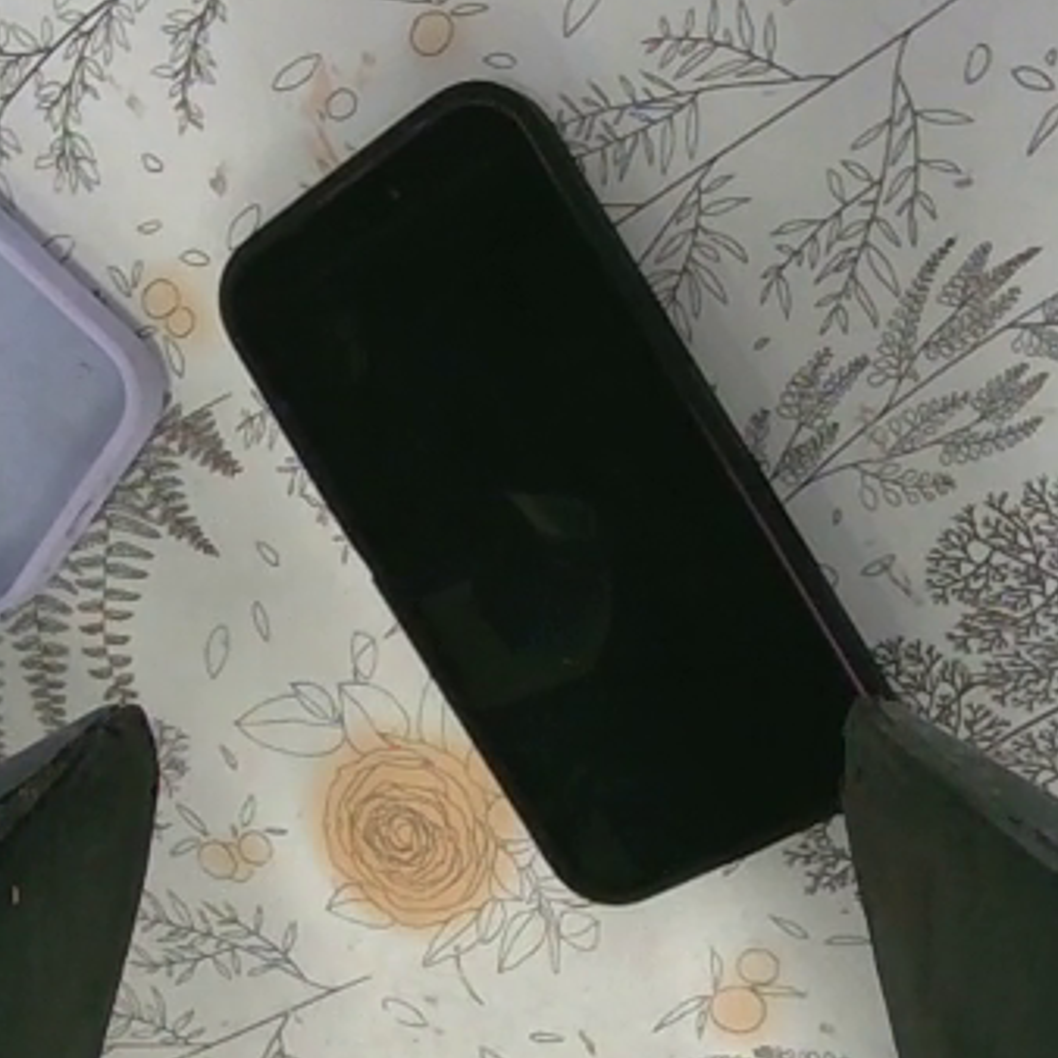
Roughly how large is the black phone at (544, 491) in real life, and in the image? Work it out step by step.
Real size ≈ 15.0 cm
Edges: (348, 164), (757, 845)
Apparent size = √((757 − 348)² + (845 − 164)²) = 794 px
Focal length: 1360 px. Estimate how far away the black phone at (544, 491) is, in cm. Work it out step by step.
Depth = focal length × real size ÷ apparent size = 1360 × 15.0 ÷ 794 = 25.7 cm
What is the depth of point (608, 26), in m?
0.245
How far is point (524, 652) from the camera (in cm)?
26.2
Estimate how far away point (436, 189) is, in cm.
25.0
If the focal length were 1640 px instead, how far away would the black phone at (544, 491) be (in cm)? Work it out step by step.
Depth = focal length × real size ÷ apparent size = 1640 × 15.0 ÷ 794 = 31.0 cm
